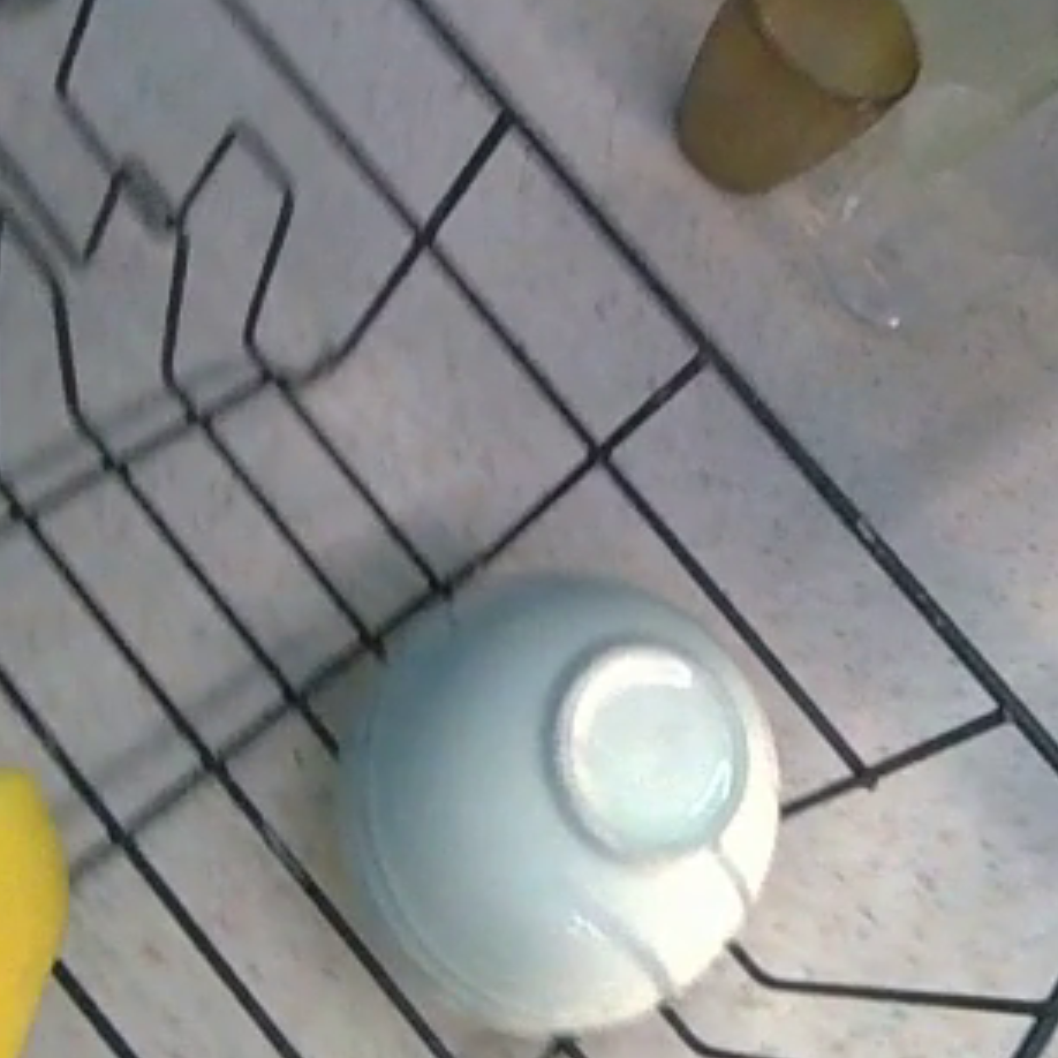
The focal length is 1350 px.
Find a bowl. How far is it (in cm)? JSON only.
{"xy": [554, 776], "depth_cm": 29.6}
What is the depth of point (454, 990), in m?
0.308
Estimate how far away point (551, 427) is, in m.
0.440
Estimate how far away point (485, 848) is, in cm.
29.5
